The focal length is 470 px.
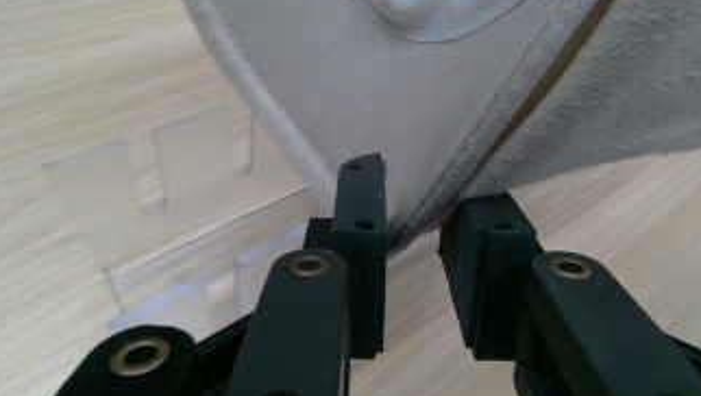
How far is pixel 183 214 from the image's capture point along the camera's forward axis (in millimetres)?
211

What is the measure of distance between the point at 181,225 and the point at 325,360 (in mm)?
175

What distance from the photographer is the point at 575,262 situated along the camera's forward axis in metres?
0.075

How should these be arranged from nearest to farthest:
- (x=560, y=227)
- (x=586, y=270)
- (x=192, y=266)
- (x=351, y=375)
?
(x=586, y=270) < (x=351, y=375) < (x=192, y=266) < (x=560, y=227)

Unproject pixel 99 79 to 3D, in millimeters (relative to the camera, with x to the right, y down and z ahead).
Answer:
(-150, -71, 292)

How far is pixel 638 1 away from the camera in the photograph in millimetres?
60

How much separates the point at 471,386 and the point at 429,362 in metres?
0.019

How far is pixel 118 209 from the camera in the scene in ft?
0.617

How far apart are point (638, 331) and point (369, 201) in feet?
0.166

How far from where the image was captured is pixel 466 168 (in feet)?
0.290

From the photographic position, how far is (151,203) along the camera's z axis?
0.641 ft

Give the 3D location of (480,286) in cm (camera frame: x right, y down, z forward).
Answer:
(2.3, 1.6, 8.2)

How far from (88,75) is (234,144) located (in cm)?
15.2

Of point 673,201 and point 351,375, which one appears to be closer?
point 351,375

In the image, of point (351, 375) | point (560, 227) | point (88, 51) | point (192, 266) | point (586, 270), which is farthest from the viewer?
point (88, 51)

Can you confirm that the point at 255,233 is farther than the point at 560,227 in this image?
No

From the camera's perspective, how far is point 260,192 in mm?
232

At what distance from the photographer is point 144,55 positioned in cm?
31.0

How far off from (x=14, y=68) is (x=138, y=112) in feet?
0.277

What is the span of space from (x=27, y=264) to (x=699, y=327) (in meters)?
0.309

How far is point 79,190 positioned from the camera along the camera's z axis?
172 mm

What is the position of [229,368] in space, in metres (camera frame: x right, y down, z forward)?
(-0.017, 0.025, 0.069)

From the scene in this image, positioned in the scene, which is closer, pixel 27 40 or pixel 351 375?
pixel 351 375
